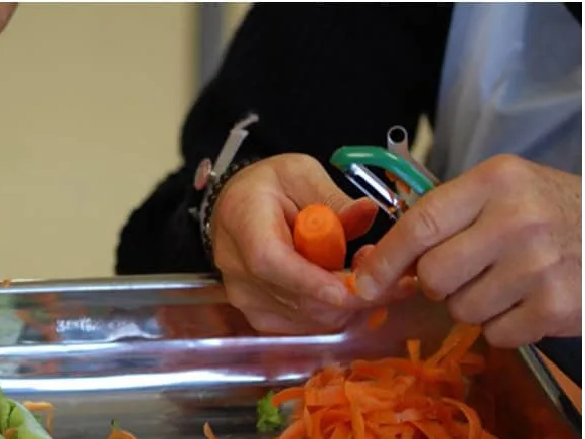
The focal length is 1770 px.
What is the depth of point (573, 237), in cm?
98.4
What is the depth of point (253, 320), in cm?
111.0
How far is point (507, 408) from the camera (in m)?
1.047
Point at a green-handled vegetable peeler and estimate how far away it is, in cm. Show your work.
Location: (395, 169)
Endpoints: (337, 150), (427, 191)
Apparent size = √((427 - 337)² + (191 - 150)²) = 99 px
Actual size ≈ 5.7 cm
Distance from the camera = focal length × actual size / apparent size = 1770 × 5.7 / 99 = 101.9 cm
